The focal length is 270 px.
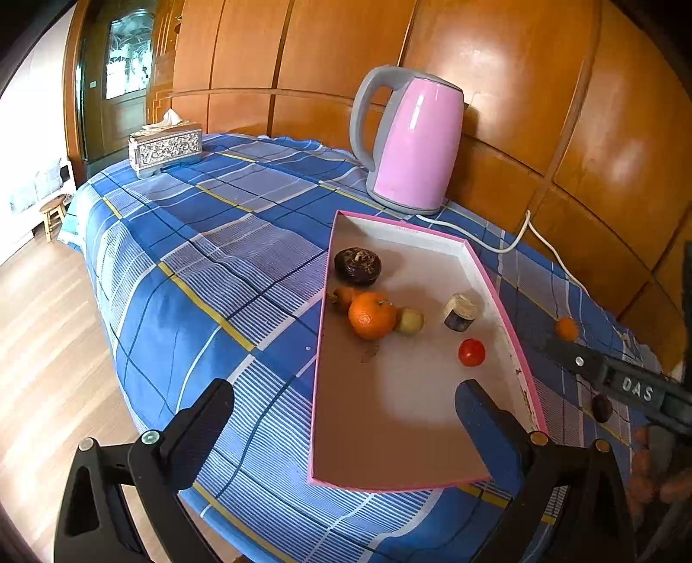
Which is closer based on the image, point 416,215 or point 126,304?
point 126,304

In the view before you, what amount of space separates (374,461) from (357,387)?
56mm

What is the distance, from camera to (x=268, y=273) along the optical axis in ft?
0.84

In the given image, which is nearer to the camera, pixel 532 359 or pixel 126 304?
pixel 126 304

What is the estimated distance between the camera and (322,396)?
0.584ft

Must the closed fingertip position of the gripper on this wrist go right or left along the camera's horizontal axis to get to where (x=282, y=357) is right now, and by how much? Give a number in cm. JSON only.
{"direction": "left", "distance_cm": 4.6}

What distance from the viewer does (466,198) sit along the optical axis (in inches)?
20.19

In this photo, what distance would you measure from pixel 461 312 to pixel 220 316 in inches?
8.53

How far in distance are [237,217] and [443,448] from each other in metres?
0.35

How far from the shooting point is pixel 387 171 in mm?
383

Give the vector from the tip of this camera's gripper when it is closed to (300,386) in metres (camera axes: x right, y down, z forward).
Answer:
(-0.030, 0.025, 0.050)

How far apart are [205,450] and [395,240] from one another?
0.32 metres

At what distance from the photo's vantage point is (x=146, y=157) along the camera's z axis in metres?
0.37

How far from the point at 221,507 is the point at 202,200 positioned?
0.41m

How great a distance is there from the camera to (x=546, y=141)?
0.34 m

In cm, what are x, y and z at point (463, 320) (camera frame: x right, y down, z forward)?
(11.3, 1.7, 23.3)

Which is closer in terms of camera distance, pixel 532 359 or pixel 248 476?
pixel 248 476

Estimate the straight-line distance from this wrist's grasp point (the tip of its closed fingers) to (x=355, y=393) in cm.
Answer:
6.2

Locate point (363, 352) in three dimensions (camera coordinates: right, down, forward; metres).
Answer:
(0.016, 0.040, 0.210)

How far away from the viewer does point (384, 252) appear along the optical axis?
31.6 centimetres

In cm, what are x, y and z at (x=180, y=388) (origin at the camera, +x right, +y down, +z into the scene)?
(-14.2, 7.5, 19.0)

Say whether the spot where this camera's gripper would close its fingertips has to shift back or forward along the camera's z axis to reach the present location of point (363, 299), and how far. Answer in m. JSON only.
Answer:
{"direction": "forward", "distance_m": 0.074}

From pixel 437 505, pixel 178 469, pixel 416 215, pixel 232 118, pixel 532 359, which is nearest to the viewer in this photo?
pixel 178 469

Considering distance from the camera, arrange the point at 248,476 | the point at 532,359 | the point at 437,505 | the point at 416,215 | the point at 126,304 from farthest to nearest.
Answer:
the point at 416,215 > the point at 532,359 > the point at 126,304 > the point at 248,476 > the point at 437,505

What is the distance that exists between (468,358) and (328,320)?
126mm

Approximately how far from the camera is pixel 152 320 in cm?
20.9

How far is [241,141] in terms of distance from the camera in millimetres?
613
